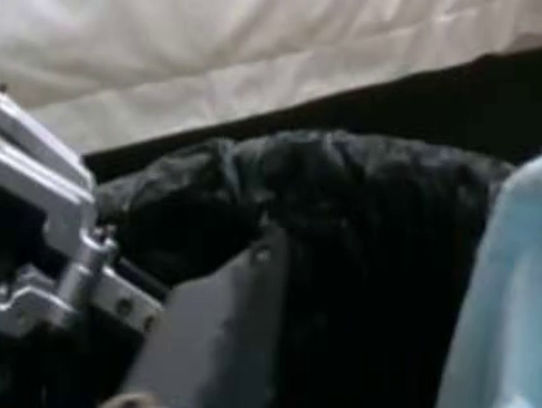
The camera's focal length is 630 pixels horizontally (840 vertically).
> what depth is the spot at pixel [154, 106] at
I'd estimate 586 mm.
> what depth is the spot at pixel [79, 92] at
I'd estimate 566 mm.
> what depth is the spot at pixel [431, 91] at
I'd estimate 691 mm.
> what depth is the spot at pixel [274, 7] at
I'd estimate 579 mm.
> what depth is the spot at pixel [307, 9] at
I'd estimate 586 mm.
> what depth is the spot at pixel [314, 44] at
I'd estimate 601 mm.
